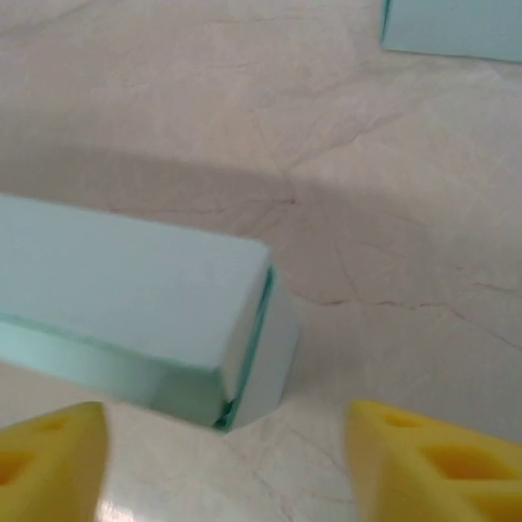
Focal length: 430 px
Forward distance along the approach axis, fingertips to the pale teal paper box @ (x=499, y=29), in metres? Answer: 0.148 m.
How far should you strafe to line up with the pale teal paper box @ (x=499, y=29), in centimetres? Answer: 12.3 cm right.
